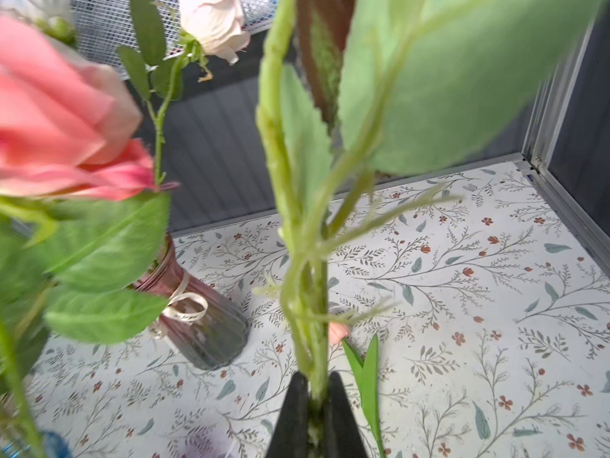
- Do you think the spot at pixel (52, 288) or the spot at pixel (0, 105) is closer to the camera? Format: JSON
- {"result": "spot at pixel (0, 105)"}
- depth check: the spot at pixel (72, 448) vs the spot at pixel (41, 66), which is farther
Format: JSON
- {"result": "spot at pixel (72, 448)"}
- For my depth test, please say which of the spot at pixel (80, 64) and the spot at pixel (451, 322) is the farther object. Format: JSON
- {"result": "spot at pixel (451, 322)"}
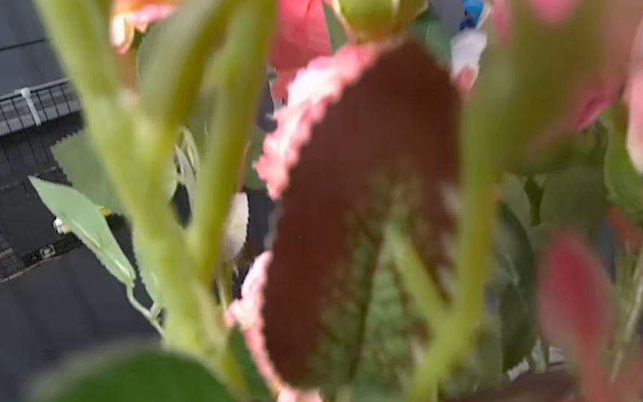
- Do you think the spot at pixel (578, 152) or the spot at pixel (33, 72) is closer to the camera? Format: JSON
- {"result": "spot at pixel (578, 152)"}
- depth check: the spot at pixel (72, 324) vs the spot at pixel (641, 56), which is farther
Format: JSON
- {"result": "spot at pixel (72, 324)"}
- For my depth test, please say which of the spot at pixel (609, 163) and the spot at pixel (6, 89) is the farther object. Format: JSON
- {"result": "spot at pixel (6, 89)"}
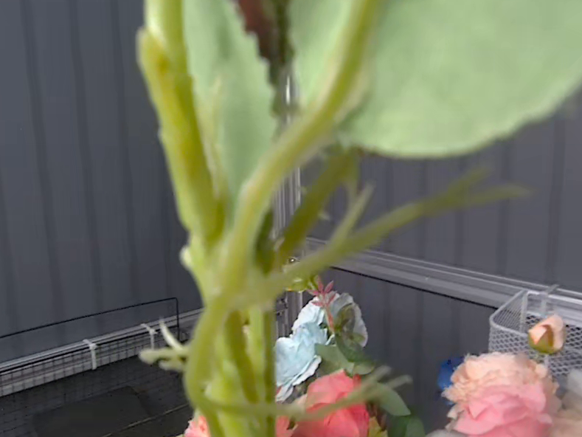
- Do you think the spot at pixel (317, 367) or the spot at pixel (569, 184) is closer to the camera? Format: JSON
- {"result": "spot at pixel (317, 367)"}
- depth check: the spot at pixel (251, 377) vs the spot at pixel (340, 330), which is farther
Format: JSON
- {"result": "spot at pixel (340, 330)"}
- For my depth test, please say which of the spot at pixel (4, 27) and the spot at pixel (116, 68) is the farther object. Format: JSON
- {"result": "spot at pixel (116, 68)"}
